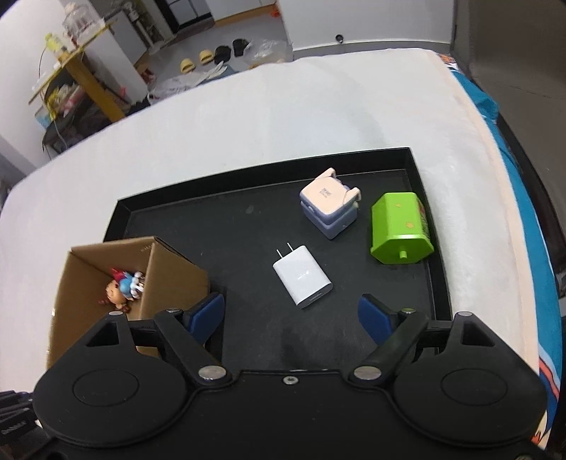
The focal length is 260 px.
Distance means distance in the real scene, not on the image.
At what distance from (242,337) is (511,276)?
0.924 ft

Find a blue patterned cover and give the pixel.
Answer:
[523, 197]

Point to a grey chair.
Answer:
(509, 42)

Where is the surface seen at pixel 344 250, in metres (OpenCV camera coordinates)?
(0.054, 0.015, 0.259)

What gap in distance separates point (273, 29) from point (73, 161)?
174.1 centimetres

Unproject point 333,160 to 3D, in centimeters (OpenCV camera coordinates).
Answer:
(4.8, -8.3, 28.2)

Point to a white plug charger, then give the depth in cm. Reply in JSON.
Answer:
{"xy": [302, 278], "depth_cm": 23.7}

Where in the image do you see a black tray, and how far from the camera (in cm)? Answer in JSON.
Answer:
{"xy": [247, 226], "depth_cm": 30.1}

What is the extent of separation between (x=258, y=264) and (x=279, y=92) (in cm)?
30.1

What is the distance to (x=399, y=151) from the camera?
26.2 centimetres

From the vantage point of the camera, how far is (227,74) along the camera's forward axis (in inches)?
52.45

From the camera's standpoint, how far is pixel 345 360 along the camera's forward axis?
0.212 metres

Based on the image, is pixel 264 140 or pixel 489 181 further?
pixel 264 140

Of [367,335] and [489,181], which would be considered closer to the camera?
[367,335]

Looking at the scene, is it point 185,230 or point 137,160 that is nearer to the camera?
point 185,230

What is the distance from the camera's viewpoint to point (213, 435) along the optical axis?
0.123 feet

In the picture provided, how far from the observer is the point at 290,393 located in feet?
0.168

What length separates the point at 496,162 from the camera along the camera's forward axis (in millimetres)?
242

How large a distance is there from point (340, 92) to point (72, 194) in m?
0.626

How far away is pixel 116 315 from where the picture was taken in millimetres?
80

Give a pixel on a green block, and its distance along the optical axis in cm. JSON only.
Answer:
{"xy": [399, 228], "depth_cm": 20.5}

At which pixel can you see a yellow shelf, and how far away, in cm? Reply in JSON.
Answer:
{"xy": [88, 81], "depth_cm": 81.8}

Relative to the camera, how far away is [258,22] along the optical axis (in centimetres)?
171.4
